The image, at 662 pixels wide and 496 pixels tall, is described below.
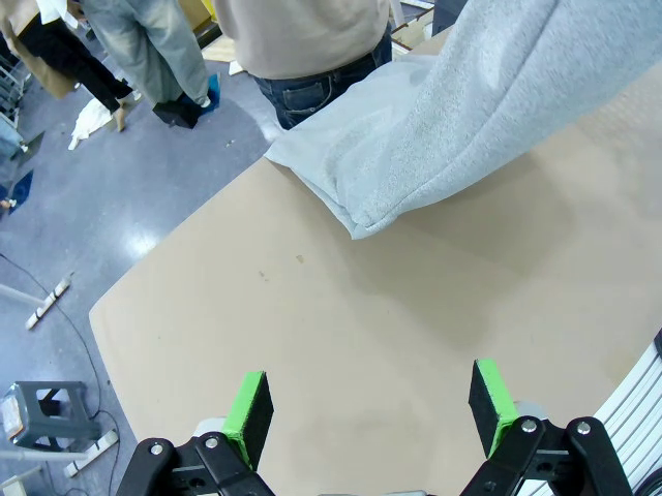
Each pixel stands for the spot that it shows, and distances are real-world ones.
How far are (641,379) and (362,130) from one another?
52.0 cm

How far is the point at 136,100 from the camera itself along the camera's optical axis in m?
2.16

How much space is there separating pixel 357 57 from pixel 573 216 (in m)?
0.44

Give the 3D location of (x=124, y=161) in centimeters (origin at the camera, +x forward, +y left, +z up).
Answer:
(196.8, 122.5, 54.5)

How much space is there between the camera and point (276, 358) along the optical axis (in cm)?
46.1

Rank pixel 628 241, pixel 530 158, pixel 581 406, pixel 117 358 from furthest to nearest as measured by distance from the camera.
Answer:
pixel 117 358 > pixel 530 158 > pixel 628 241 > pixel 581 406

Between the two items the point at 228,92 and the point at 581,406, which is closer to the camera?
the point at 581,406

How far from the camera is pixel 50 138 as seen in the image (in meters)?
2.39

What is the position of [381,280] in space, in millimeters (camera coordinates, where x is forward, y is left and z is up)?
(462, -65, -35)

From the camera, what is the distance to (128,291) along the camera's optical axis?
558mm

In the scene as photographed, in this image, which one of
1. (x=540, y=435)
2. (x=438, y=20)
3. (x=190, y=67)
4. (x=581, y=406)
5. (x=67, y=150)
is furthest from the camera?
(x=67, y=150)

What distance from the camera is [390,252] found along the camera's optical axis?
0.47 metres

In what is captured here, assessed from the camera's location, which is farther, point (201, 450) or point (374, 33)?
point (374, 33)

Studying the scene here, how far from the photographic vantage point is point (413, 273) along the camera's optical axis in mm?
454

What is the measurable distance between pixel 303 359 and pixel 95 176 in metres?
2.20

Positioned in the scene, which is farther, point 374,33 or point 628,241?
point 374,33

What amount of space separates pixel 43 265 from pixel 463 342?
8.074 ft

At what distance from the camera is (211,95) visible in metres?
1.97

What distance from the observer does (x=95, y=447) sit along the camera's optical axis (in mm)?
1369

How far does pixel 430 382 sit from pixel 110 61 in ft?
11.20

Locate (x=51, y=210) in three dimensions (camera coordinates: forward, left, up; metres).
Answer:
(2.044, 1.895, 0.289)

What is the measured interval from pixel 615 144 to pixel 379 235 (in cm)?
40.1

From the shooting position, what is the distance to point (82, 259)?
1789mm
